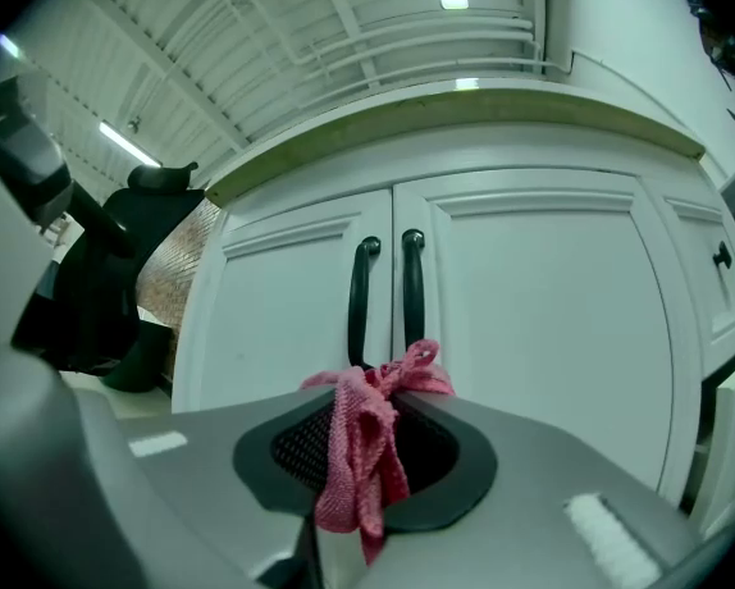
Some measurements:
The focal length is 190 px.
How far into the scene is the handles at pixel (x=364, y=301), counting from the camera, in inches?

Around 5.0 inches.

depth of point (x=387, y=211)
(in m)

It's about 0.173 meters away.

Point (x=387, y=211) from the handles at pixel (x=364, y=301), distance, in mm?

That's roughly 96 millimeters.

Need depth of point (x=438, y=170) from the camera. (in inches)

Roughly 6.5 inches.

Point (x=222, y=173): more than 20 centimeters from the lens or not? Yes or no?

Yes.

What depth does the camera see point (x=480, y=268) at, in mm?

Estimated at 129 millimeters.

